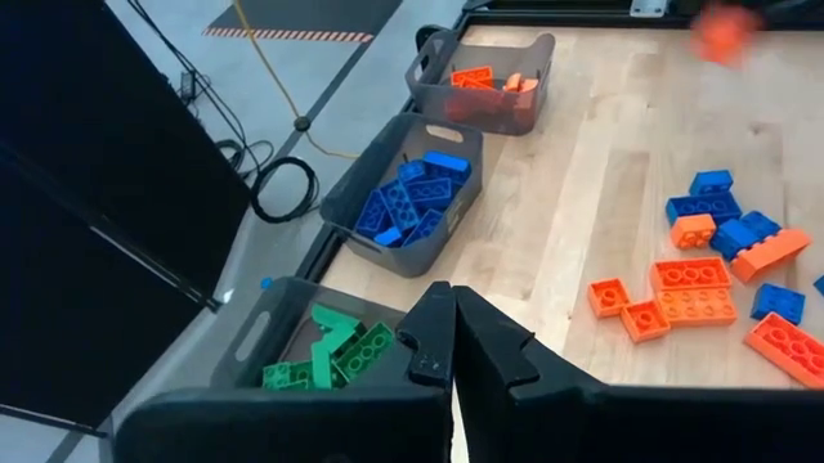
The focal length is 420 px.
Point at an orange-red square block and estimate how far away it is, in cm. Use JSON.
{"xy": [608, 296], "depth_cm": 43.9}
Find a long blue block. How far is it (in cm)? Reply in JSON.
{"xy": [756, 220], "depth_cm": 43.7}
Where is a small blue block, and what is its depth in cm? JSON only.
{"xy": [734, 238], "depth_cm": 42.2}
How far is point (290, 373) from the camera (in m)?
0.448
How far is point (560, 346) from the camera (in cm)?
42.9
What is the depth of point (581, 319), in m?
0.440
